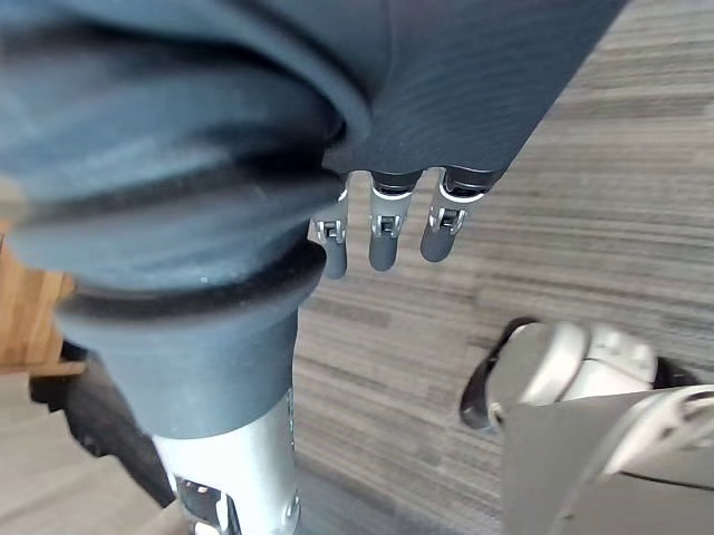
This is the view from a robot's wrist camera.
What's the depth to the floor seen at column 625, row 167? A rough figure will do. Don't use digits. forty-six centimetres
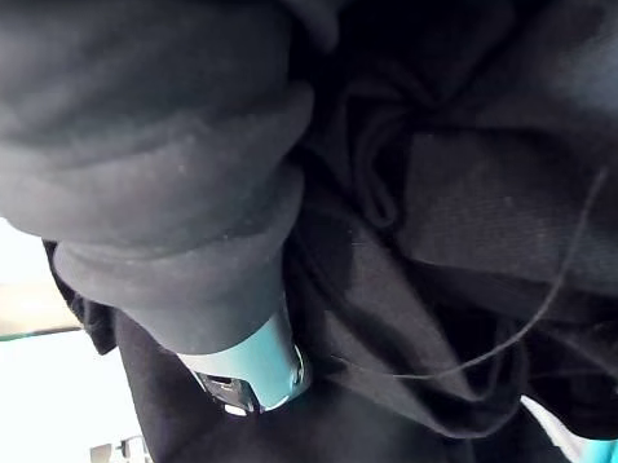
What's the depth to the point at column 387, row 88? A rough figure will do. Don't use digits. seven centimetres
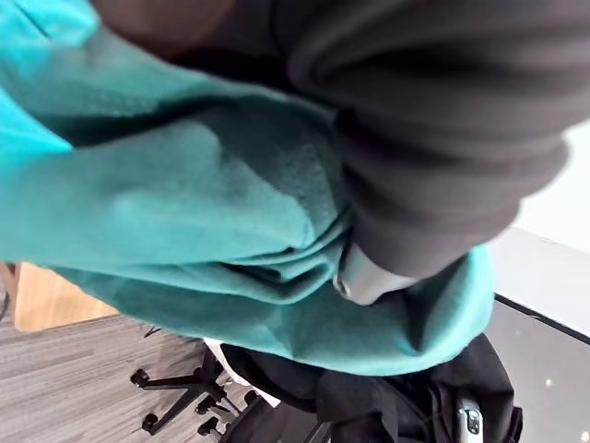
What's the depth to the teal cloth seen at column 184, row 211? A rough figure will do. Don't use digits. seven centimetres
